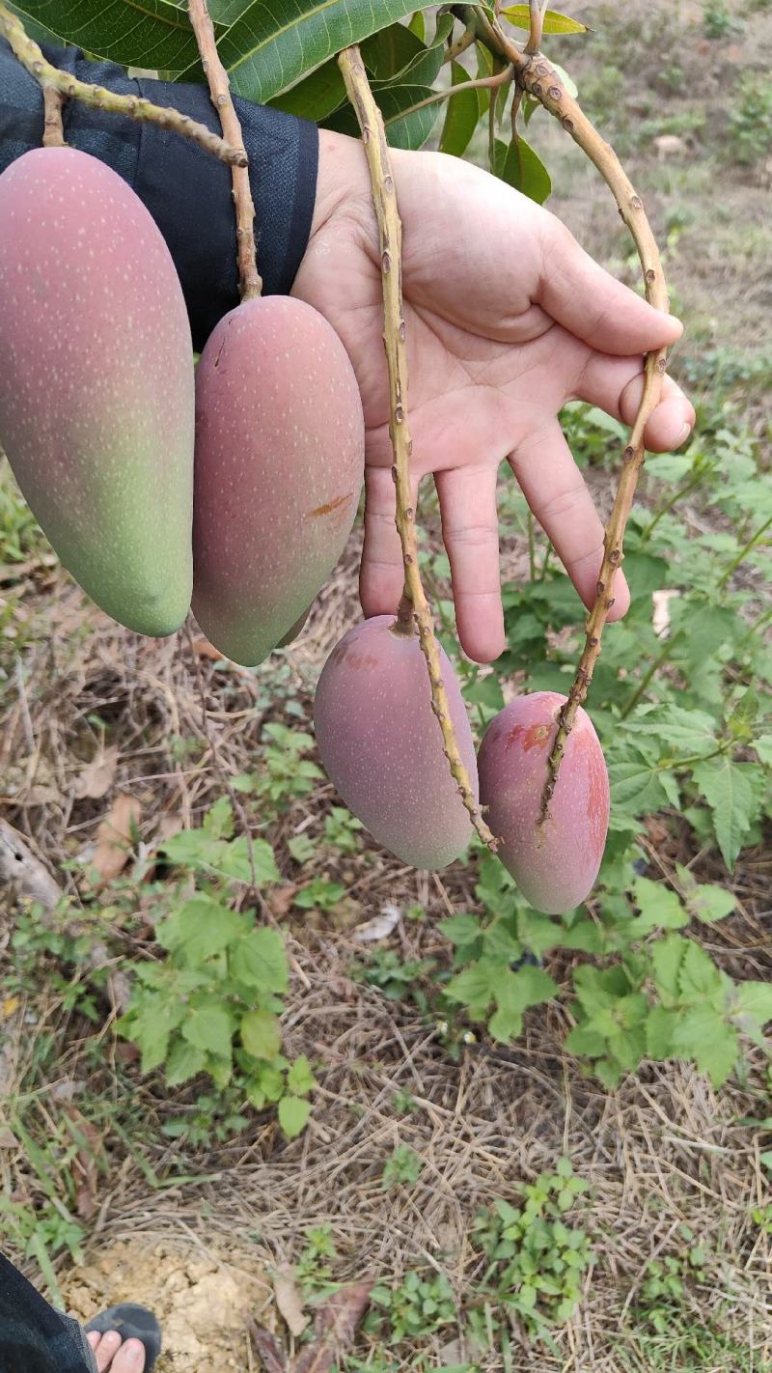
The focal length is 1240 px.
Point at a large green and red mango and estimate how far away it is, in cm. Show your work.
Position in the image: (270, 471)
Edge pixels: (251, 666), (289, 298)
Size in pixels = √((289 - 251)² + (666 - 298)²) = 370 px
Real size ≈ 12.4 cm
Distance = focal length · real size / size in pixels = 1240 · 12.4 / 370 = 41.6 cm
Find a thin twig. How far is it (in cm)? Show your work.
Position in the image: (653, 368)
Edge pixels: (537, 55), (543, 819)
Size in pixels = √((543 - 537)² + (819 - 55)²) = 764 px
Real size ≈ 27.9 cm
Distance = focal length · real size / size in pixels = 1240 · 27.9 / 764 = 45.3 cm
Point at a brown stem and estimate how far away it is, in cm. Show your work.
Position in the image: (398, 404)
Edge pixels: (354, 47), (485, 843)
Size in pixels = √((485 - 354)² + (843 - 47)²) = 807 px
Real size ≈ 26.7 cm
Distance = focal length · real size / size in pixels = 1240 · 26.7 / 807 = 41.0 cm
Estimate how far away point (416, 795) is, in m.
0.47
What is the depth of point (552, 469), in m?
0.57
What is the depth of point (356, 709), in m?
0.47
